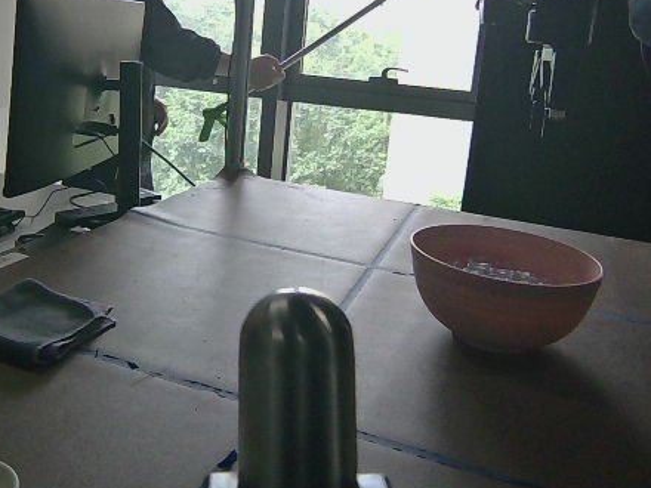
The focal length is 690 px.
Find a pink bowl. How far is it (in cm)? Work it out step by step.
Pixel: (509, 290)
Edge pixels: (419, 288), (596, 288)
Apparent size = 596 - 419 = 177 px
True size ≈ 16.8 cm
Distance = focal length × true size / apparent size = 690 × 16.8 / 177 = 65.5 cm
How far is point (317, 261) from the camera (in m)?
0.962
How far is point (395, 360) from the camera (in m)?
0.684
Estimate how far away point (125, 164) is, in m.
1.283
